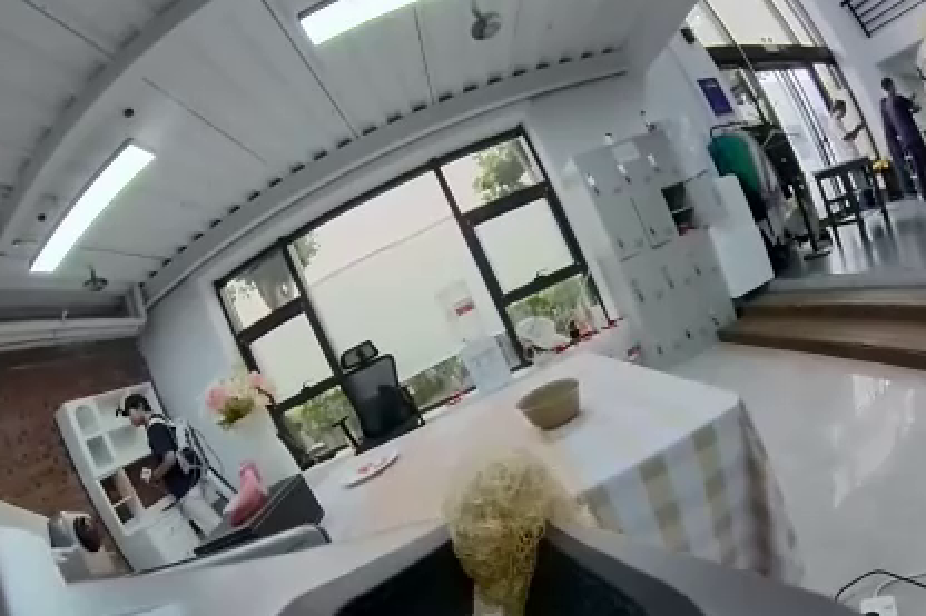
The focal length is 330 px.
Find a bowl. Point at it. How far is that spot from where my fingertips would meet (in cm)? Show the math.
Where the fingertips would meet: pixel (482, 518), depth ≈ 10.7 cm
Bowl: pixel (553, 399), depth ≈ 56.7 cm
Forward = object depth − fingertip depth = 56.7 − 10.7 = 46.0 cm
Right of the fingertips ≈ 9.2 cm
Down from the fingertips ≈ 1.4 cm
Distance = √(forward² + right² + down²) = √(46.0² + 9.2² + 1.4²) = 46.9 cm
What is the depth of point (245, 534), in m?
0.357
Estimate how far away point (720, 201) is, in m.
2.267
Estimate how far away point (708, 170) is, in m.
2.355
